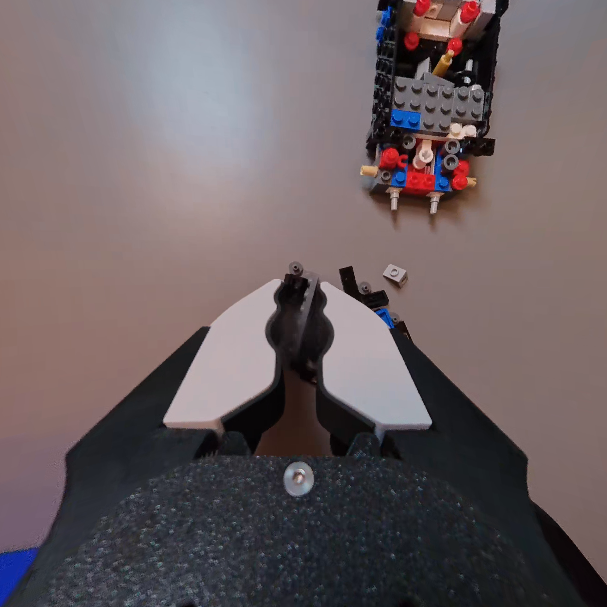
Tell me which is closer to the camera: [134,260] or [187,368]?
[187,368]

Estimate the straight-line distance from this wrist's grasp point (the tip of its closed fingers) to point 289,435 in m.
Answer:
0.09

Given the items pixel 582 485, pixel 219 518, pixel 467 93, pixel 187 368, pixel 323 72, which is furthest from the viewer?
pixel 582 485

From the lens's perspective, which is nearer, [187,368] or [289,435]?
[187,368]

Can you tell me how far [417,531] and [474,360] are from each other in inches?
5.70

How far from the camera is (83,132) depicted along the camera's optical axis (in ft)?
0.45

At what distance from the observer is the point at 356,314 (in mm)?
102

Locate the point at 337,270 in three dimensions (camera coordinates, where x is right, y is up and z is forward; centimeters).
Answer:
(2.0, 2.0, 15.1)

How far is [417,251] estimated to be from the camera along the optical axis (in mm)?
154

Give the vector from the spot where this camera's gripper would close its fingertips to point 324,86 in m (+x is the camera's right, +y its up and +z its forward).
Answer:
(0.013, 0.115, 0.003)

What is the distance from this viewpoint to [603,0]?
154mm

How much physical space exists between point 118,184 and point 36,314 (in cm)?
8.4

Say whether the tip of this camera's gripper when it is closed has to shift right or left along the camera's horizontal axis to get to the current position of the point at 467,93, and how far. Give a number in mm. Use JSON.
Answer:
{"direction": "right", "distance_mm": 82}

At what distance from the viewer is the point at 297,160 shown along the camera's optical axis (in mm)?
147

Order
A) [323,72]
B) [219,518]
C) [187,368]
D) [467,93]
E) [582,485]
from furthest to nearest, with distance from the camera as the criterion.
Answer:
1. [582,485]
2. [323,72]
3. [467,93]
4. [187,368]
5. [219,518]

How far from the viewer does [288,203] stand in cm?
14.7

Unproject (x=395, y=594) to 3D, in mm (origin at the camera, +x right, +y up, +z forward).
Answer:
(13, -42, 37)

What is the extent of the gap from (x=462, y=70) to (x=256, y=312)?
169mm

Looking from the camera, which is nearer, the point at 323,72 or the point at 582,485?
the point at 323,72

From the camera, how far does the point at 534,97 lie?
154 millimetres

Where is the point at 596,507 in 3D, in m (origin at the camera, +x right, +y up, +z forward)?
(0.192, -0.134, 0.167)

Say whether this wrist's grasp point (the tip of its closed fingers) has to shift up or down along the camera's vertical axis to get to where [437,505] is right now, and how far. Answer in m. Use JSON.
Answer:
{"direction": "down", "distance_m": 0.046}

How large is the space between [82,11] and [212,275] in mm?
154

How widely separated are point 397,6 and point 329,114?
2.01 inches

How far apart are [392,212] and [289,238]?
0.06 meters

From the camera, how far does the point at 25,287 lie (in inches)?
5.46

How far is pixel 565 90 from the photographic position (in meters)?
0.15
